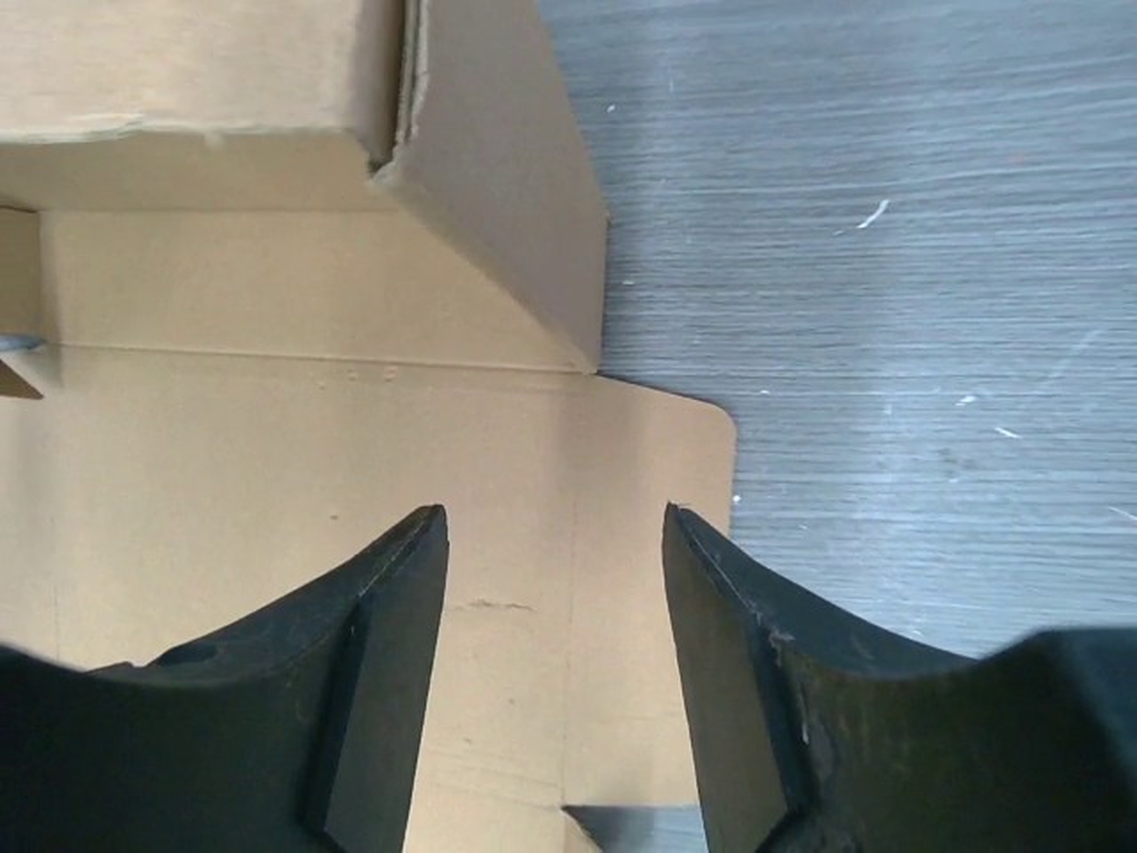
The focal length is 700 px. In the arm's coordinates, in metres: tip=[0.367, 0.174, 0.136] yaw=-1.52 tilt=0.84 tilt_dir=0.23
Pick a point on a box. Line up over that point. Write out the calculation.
Box: at (310, 285)
Spot straight below the gripper: (619, 463)
Error right in the image ≈ -0.127 m
Error up in the image ≈ 0.073 m
Image right, in the arm's axes = (cos(yaw), sin(yaw)) = (cos(-1.52), sin(-1.52)) = (0.051, -0.999)
Image up, in the arm's axes = (-sin(yaw), cos(yaw)) = (0.999, 0.051)
Move = error right × image right + error up × image up = -0.127 × (0.051, -0.999) + 0.073 × (0.999, 0.051) = (0.066, 0.131) m
New position = tip + move = (0.367, 0.174) + (0.066, 0.131) = (0.433, 0.305) m
Distance to move = √(0.066² + 0.131²) = 0.147 m
Lined up before the move (within 0.02 m)? 0.147 ≥ 0.02, so no
